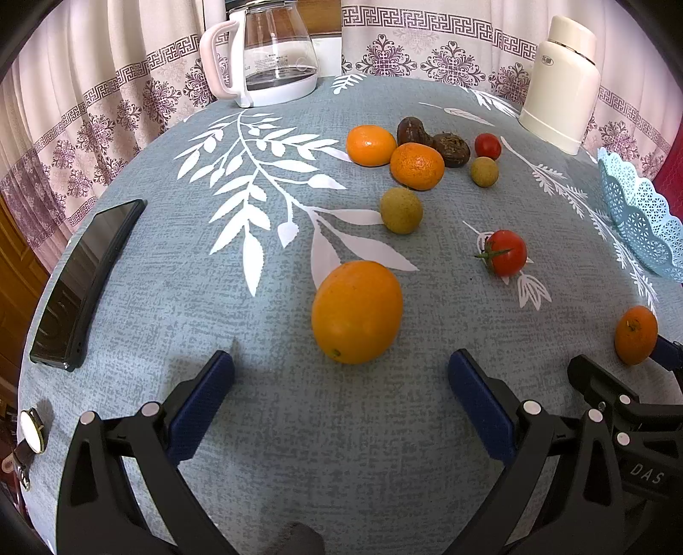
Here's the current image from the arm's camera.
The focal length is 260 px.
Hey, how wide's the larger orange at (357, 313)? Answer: Looks like 3.6 centimeters.
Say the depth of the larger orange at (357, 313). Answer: The camera is 9.2 centimeters from the larger orange at (357, 313).
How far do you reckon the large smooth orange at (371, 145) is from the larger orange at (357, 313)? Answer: The distance is about 14.8 centimeters.
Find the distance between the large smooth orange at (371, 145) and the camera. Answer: Its depth is about 18.3 centimeters.
